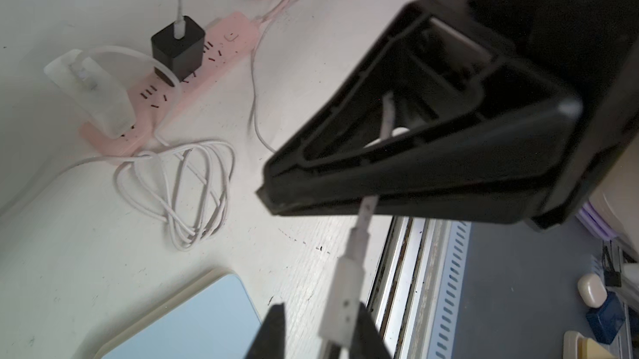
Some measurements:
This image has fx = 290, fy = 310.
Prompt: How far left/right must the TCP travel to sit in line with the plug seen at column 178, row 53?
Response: From here, 13.5 centimeters left.

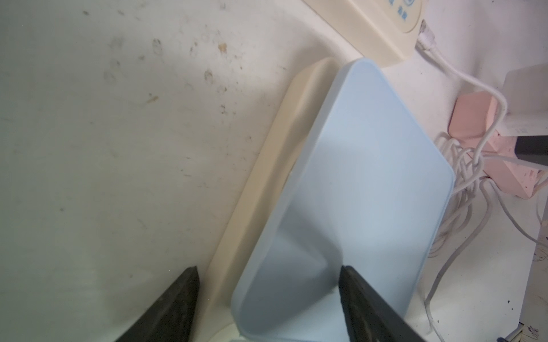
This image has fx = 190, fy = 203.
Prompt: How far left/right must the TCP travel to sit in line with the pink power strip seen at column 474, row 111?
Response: From here, 19.2 centimeters right.

